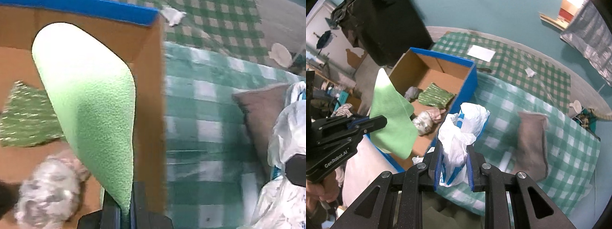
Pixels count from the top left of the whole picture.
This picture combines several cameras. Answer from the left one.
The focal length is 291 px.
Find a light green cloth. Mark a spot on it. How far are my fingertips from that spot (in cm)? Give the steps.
Where the fingertips would meet: at (120, 189), depth ≈ 13.1 cm
Light green cloth: at (91, 103), depth ≈ 11.0 cm
Forward = object depth - fingertip depth = 11.0 - 13.1 = -2.1 cm
Right of the fingertips ≈ -1.1 cm
Down from the fingertips ≈ -3.9 cm
Straight-line distance = √(forward² + right² + down²) = √((-2.1)² + (-1.1)² + (-3.9)²) = 4.6 cm
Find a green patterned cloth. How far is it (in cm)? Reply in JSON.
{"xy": [27, 121], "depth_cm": 31.0}
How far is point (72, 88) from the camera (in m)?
0.111
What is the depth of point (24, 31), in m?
0.321
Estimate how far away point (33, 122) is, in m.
0.310
